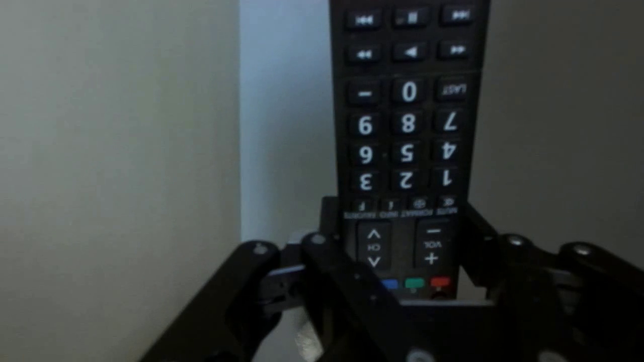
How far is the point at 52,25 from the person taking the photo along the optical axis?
3.95 inches

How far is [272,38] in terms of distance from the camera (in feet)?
0.69

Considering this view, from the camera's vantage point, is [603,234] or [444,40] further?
[603,234]

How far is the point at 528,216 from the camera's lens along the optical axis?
224mm

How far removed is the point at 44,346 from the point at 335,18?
133 mm

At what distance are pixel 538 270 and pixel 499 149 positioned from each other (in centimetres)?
13.1

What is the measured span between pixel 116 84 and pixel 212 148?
76mm

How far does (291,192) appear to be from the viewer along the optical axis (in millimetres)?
242

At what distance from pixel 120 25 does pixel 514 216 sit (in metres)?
0.22

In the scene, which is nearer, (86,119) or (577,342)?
(577,342)

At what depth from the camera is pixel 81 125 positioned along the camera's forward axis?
11.5 cm

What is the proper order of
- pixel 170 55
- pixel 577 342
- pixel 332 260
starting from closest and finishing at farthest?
pixel 577 342
pixel 332 260
pixel 170 55

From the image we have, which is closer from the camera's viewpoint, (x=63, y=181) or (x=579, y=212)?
(x=63, y=181)

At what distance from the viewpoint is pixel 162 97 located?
152 millimetres

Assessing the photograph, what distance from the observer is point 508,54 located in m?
0.20

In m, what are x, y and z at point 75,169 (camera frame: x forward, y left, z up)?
(0.115, 0.078, 0.004)

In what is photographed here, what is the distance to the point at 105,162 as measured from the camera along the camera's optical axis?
127 mm

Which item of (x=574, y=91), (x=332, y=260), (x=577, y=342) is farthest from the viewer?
(x=574, y=91)

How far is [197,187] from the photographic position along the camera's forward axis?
0.19m

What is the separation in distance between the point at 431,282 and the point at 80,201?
0.13 meters

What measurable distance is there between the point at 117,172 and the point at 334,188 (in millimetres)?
132

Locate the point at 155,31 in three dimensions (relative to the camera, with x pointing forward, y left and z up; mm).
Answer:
(142, 65, 58)

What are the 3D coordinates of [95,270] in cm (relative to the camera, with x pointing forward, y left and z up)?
(13.0, 8.0, -3.1)
